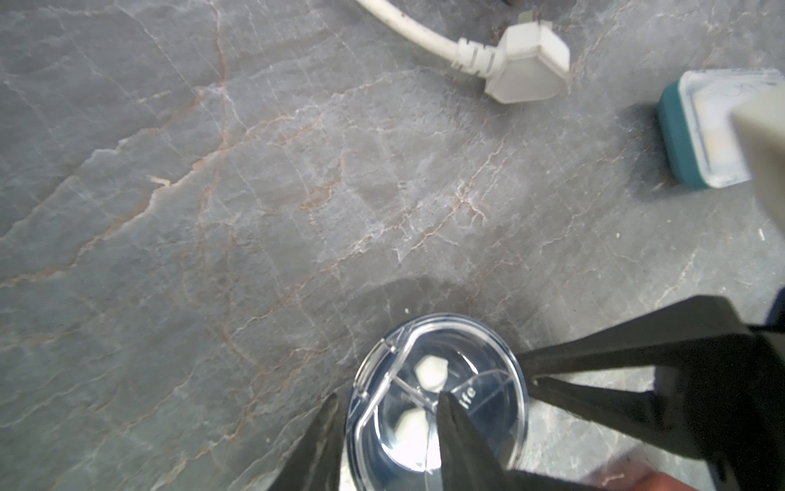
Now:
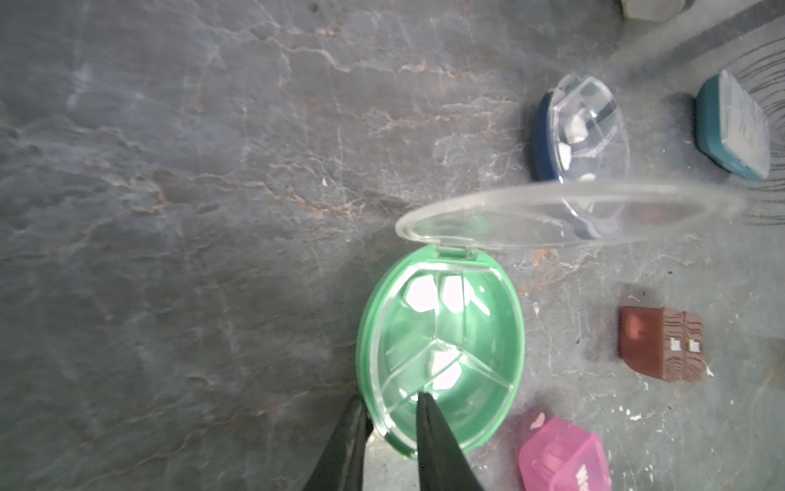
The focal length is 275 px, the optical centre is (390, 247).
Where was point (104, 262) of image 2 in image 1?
out of view
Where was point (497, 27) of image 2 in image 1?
[282, 312]
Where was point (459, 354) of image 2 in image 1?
out of view
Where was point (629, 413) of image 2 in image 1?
out of view
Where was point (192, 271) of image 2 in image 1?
out of view
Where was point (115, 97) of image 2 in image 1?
out of view
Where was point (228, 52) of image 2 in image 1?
out of view
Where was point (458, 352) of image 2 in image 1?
out of view
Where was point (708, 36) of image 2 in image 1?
out of view
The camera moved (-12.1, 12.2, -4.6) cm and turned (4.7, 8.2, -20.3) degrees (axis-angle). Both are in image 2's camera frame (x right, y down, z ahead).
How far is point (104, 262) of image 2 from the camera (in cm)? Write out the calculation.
Same point in image 1: out of view, so can't triangulate
Depth ~ 7.4 cm
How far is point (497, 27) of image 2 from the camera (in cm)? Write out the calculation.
Same point in image 1: (282, 312)
Lens distortion: small, but non-square pixels can throw off triangulation
Depth ~ 14.5 cm
